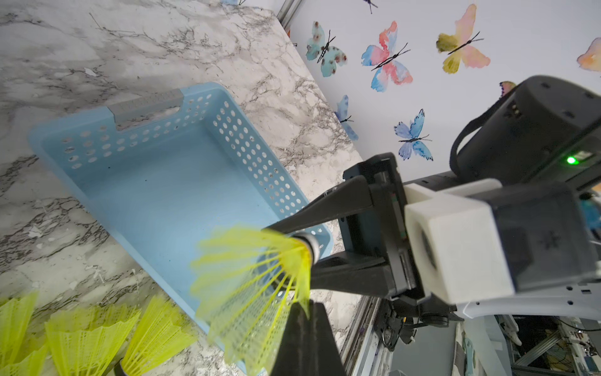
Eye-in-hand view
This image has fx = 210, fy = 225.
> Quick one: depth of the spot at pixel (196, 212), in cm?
Somewhere near 30.8 cm.
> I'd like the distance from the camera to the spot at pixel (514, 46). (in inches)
I'd estimate 17.7 in.
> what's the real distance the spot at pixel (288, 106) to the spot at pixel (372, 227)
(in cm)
I'd say 45.9 cm.
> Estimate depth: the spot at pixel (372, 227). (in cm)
13.8 cm, roughly.
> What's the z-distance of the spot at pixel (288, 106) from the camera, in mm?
The depth is 531 mm.
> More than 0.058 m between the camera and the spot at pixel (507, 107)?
yep
